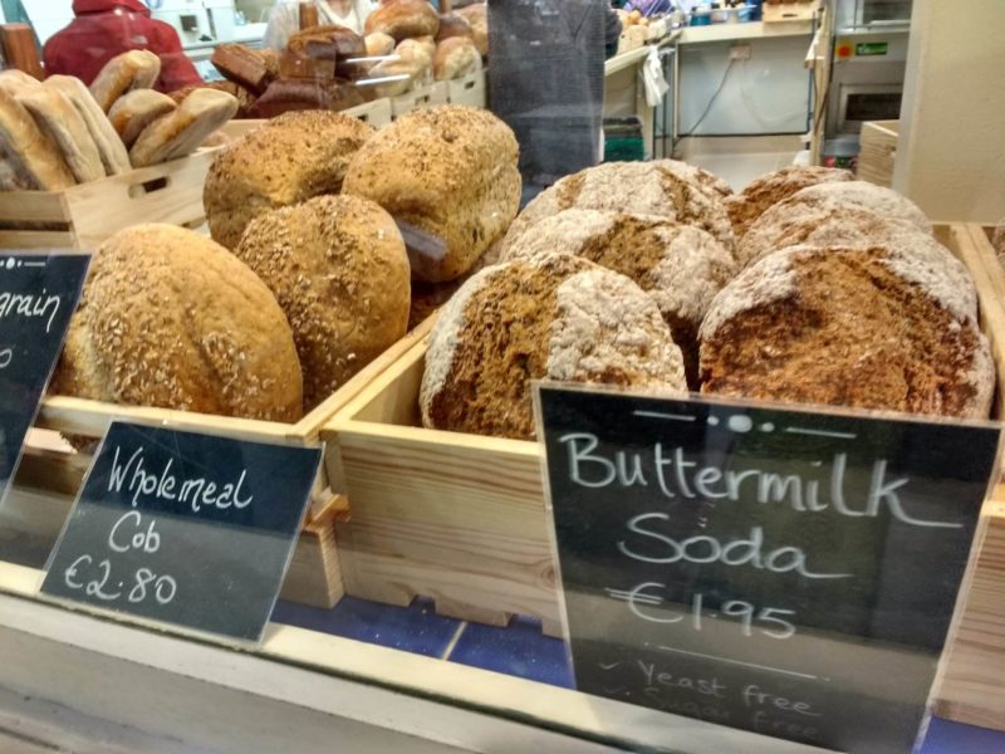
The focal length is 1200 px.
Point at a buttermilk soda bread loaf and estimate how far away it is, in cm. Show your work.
Position in the image: (852, 331)
Edges: (701, 326), (985, 341)
Span in the image = √((985 - 701)² + (341 - 326)²) = 284 px
Real span ≈ 18.3 cm
Distance = focal length · real span / span in the image = 1200 · 18.3 / 284 = 77.3 cm
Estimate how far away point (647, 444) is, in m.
0.60
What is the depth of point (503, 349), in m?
0.81
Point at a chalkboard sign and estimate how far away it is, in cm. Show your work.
Position in the image: (185, 528)
Edges: (52, 556), (305, 505)
Span in the image = √((305 - 52)² + (556 - 505)²) = 258 px
Real span ≈ 15.6 cm
Distance = focal length · real span / span in the image = 1200 · 15.6 / 258 = 72.6 cm
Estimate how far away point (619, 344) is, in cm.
78.5
